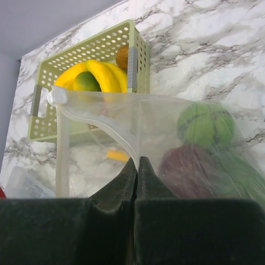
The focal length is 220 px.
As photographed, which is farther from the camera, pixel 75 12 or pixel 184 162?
pixel 75 12

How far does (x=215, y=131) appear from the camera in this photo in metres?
0.334

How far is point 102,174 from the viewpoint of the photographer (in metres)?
0.460

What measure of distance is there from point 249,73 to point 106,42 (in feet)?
0.982

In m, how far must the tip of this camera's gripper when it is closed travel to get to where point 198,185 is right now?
0.193

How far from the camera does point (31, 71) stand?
0.761 meters

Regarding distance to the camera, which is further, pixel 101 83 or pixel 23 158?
pixel 23 158

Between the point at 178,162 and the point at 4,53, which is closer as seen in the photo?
the point at 178,162

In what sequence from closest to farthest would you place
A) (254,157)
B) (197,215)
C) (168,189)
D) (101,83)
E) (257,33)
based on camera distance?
(197,215)
(168,189)
(254,157)
(257,33)
(101,83)

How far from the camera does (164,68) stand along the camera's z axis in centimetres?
43.8

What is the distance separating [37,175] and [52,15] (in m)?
0.458

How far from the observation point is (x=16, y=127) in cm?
73.0

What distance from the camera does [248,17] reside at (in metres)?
0.358

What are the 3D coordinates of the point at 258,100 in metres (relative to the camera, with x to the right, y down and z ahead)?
(0.194, -0.049, 0.320)

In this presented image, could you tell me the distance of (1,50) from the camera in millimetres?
819

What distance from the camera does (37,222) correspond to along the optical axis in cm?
3.3

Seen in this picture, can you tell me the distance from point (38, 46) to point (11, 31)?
86mm

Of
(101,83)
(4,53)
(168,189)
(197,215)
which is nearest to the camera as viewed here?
(197,215)

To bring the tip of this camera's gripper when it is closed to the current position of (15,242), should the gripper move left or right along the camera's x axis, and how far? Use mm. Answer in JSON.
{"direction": "left", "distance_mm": 22}

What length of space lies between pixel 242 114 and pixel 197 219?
0.342 meters

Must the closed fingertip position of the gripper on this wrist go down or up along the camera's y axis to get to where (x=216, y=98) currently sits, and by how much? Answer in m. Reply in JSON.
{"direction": "up", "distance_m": 0.077}

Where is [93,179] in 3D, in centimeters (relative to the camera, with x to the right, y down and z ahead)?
(-8.2, 10.1, 46.9)

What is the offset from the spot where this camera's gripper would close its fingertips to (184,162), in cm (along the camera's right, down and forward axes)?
(7.3, 2.5, 16.9)

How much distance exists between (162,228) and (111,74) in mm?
433

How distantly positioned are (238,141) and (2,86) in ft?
2.698

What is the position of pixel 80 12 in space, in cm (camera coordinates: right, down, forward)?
(-14.8, -34.2, 62.9)

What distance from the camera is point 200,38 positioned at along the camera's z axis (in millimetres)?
404
